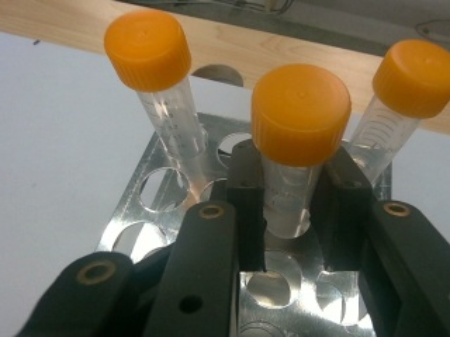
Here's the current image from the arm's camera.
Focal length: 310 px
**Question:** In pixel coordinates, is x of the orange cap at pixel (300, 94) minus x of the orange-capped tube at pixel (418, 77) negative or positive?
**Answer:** negative

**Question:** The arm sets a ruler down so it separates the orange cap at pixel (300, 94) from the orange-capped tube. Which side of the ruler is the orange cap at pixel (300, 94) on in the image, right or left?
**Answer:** left

